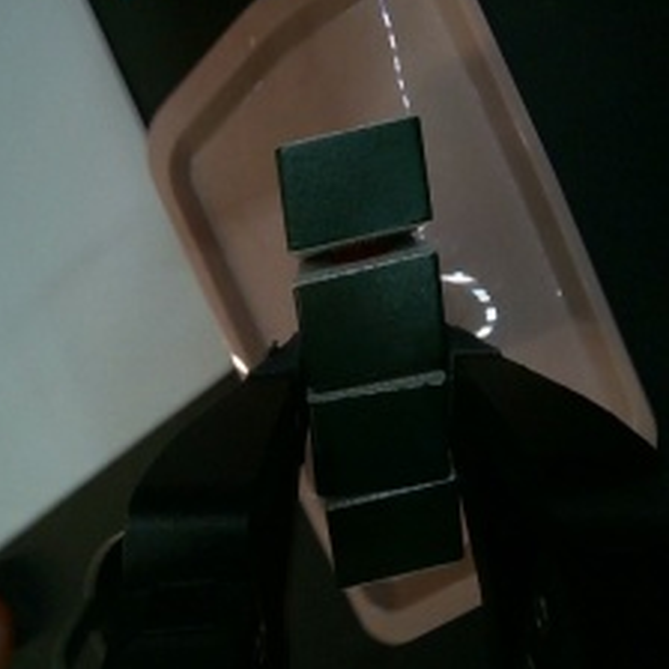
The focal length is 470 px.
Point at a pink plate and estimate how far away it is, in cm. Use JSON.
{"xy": [533, 243], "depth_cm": 22.5}
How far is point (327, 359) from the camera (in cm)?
10.3
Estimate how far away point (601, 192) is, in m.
0.220
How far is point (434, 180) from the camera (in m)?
0.229
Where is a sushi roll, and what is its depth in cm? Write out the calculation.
Position in the image: (356, 189)
Edges: (303, 360), (445, 343)
Span in pixels = √((445 - 303)² + (360 - 343)²) = 143 px
Physical span ≈ 3.1 cm
Distance = focal length · physical span / span in pixels = 470 · 3.1 / 143 = 10.2 cm
